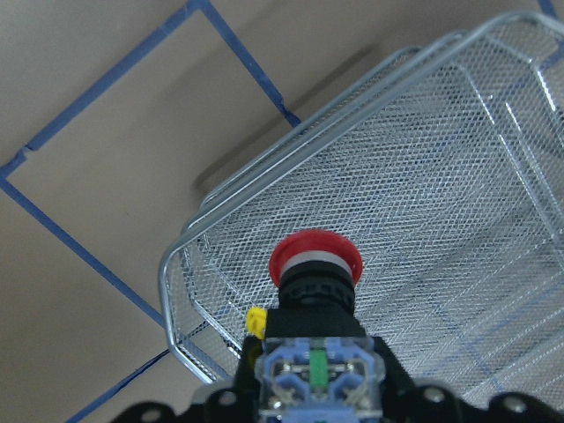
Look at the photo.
Guess how far the spot at column 173, row 371 is from the lens. Give it in inches. Digits only. 18.1
Guess how far the spot at column 89, row 308 is from the lens. Give it in inches. Digits only. 16.6
Guess how far the spot at column 253, row 353 is from the lens. Give it in inches. Digits only. 5.2
Guess how far the spot at column 358, row 83 is from the lens. Give it in inches. Digits only. 14.1
